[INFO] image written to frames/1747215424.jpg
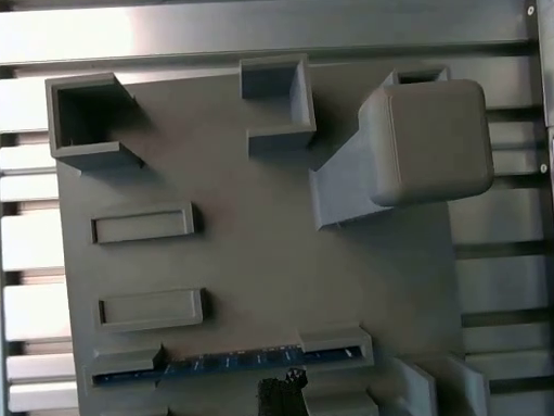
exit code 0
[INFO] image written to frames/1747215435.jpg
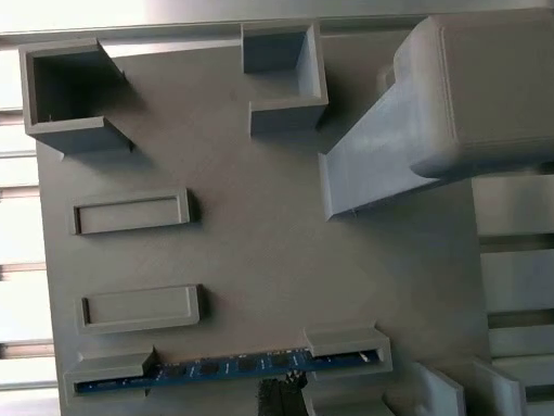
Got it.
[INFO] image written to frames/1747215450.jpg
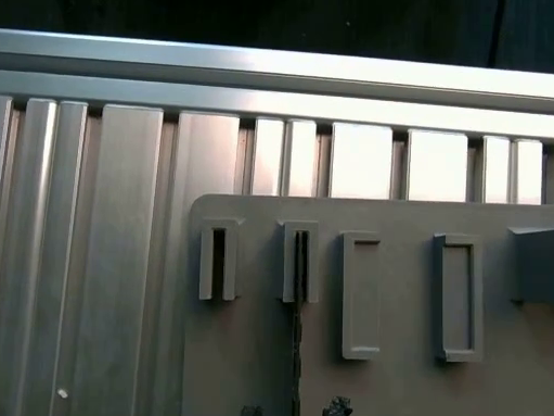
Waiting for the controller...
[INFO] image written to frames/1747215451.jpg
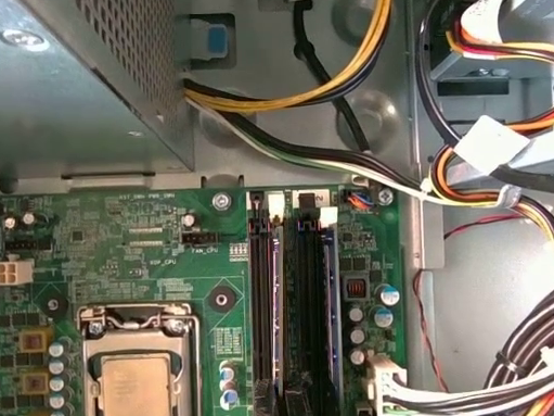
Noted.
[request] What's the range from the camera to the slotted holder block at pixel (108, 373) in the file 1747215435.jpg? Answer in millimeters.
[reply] 180 mm
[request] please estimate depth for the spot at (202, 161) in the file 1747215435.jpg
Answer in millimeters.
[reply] 213 mm
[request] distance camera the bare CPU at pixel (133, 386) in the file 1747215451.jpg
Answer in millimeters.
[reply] 179 mm
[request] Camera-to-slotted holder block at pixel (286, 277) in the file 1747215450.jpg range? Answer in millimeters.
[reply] 188 mm
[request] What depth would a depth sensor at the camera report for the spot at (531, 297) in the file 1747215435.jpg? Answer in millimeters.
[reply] 229 mm
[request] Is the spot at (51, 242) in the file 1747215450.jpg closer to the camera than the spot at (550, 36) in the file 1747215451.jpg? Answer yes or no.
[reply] No
